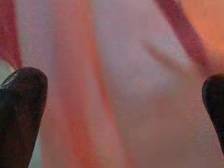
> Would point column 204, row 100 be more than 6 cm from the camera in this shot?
Yes.
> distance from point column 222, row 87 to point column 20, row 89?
6.9 cm.
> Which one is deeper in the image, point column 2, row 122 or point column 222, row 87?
Point column 222, row 87.
